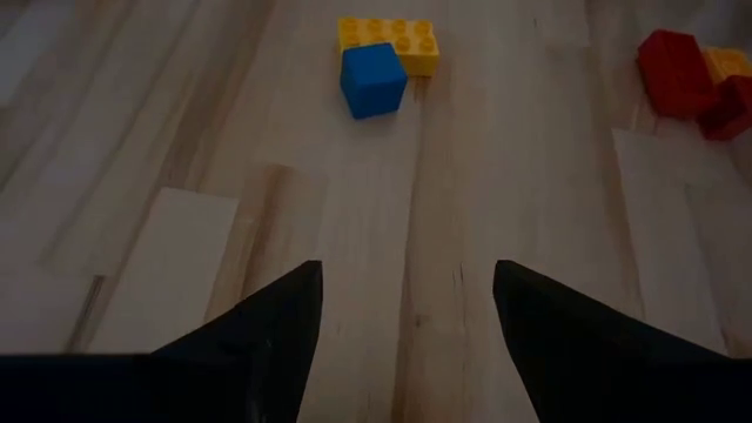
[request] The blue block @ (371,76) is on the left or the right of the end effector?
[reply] Left.
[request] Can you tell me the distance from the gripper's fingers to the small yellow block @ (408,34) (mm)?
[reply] About 193 mm.
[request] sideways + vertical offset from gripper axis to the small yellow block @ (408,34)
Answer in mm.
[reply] Right: 8 mm, up: 81 mm.
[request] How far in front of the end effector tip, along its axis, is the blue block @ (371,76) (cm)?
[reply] About 13.2 cm.
